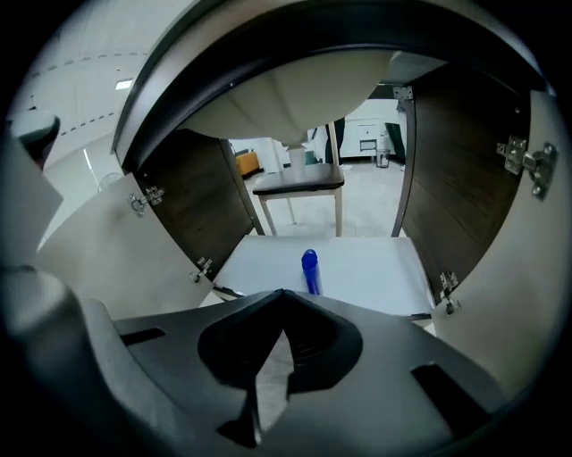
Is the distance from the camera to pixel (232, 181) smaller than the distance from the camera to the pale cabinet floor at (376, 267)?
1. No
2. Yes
1. No
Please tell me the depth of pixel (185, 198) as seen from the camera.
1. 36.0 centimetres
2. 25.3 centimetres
1. 36.0 centimetres
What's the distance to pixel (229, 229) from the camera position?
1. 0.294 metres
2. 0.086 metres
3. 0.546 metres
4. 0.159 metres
3. 0.546 metres
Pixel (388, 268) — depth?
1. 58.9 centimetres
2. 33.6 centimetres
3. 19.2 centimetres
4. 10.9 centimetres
2. 33.6 centimetres
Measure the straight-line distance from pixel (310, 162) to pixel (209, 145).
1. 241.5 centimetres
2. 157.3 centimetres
1. 241.5 centimetres
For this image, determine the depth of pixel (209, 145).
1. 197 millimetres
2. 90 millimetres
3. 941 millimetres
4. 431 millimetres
4. 431 millimetres
